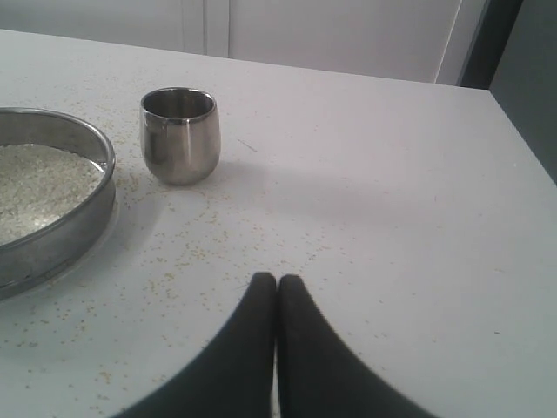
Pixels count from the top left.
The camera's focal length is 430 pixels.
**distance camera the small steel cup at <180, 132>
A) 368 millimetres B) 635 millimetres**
A

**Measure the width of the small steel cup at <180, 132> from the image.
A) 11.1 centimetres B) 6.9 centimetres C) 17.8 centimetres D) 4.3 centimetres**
B

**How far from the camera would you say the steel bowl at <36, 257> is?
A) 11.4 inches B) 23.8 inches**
A

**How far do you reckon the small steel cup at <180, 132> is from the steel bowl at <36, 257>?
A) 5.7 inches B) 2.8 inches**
A

